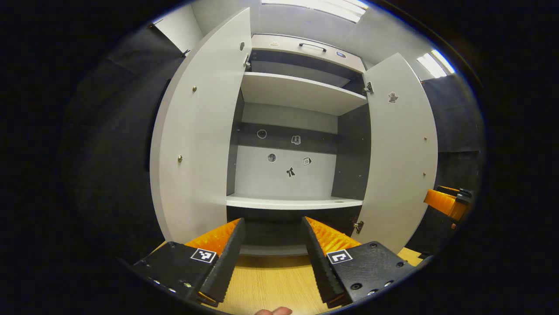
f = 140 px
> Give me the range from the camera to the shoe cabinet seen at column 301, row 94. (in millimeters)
435 mm
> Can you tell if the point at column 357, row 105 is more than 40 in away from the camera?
No
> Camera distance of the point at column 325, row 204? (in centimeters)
39.8 cm
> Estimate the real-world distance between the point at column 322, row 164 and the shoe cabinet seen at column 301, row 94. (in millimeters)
376 mm
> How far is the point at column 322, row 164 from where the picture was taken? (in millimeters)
641 mm
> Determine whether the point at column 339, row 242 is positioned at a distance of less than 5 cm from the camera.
No
